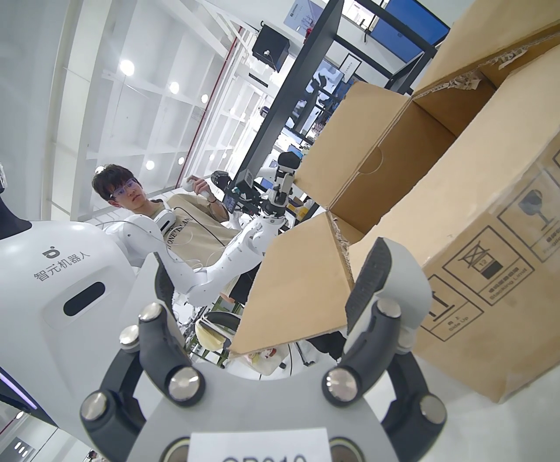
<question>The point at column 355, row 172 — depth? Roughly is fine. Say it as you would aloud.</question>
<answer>thirty-eight centimetres</answer>
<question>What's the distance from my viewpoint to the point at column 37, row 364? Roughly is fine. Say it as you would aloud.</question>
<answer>twenty-six centimetres</answer>
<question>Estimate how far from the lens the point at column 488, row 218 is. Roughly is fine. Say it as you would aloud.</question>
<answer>eleven centimetres</answer>
